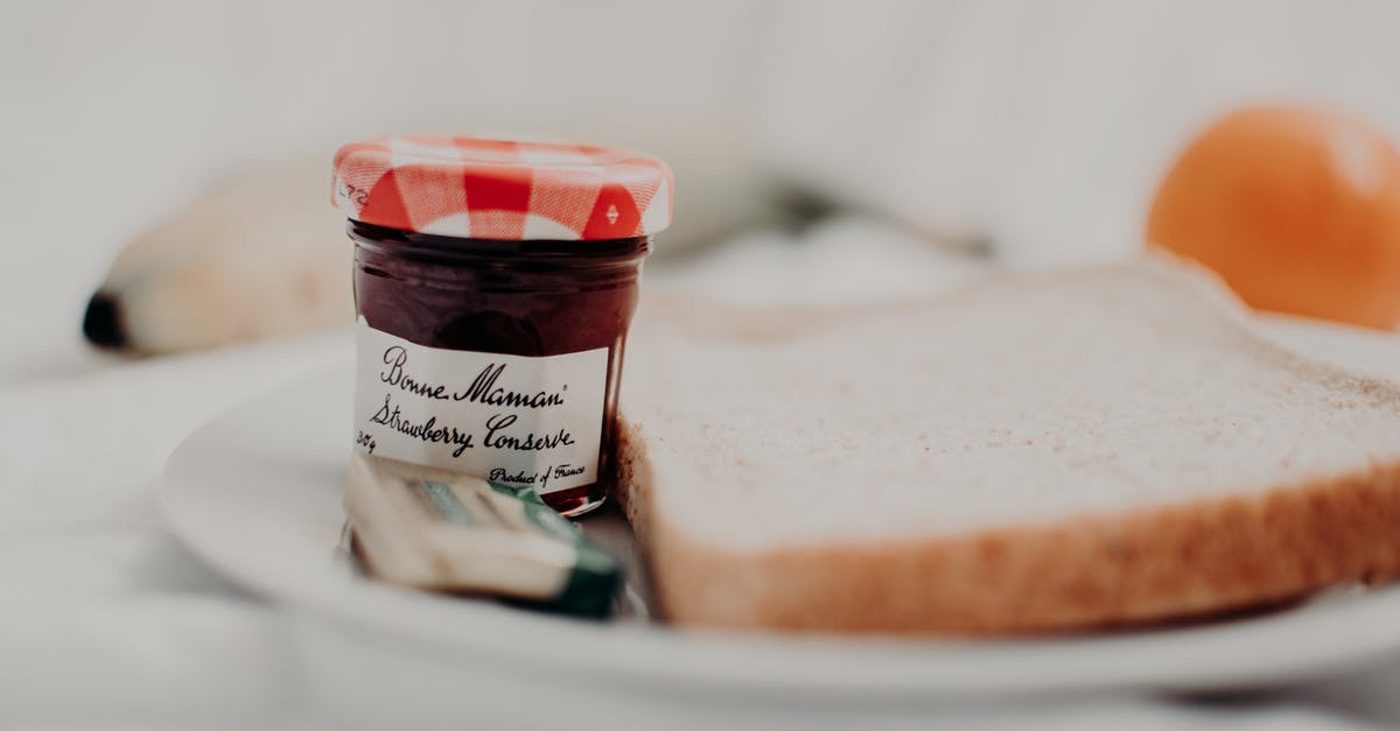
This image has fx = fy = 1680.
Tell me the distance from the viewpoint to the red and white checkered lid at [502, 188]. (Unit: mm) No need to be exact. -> 222 mm.
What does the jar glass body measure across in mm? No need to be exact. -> 41 mm.
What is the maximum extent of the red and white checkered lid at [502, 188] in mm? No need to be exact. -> 45 mm.
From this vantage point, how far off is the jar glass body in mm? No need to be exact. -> 227 mm.
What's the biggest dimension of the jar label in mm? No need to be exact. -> 34 mm.
